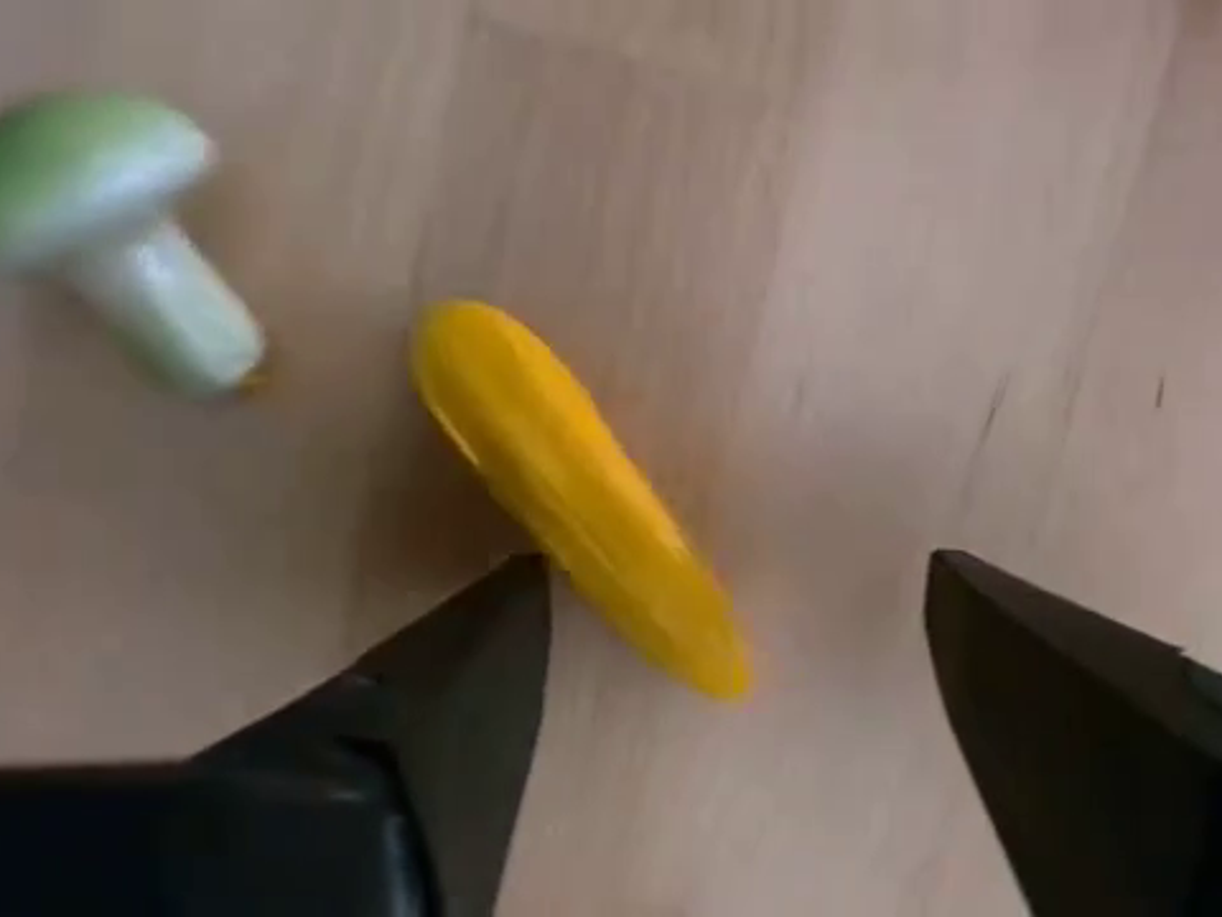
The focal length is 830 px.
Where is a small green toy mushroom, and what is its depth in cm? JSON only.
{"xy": [67, 177], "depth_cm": 8.4}
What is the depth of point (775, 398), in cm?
11.6
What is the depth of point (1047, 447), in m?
0.12
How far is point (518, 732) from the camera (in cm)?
9.0
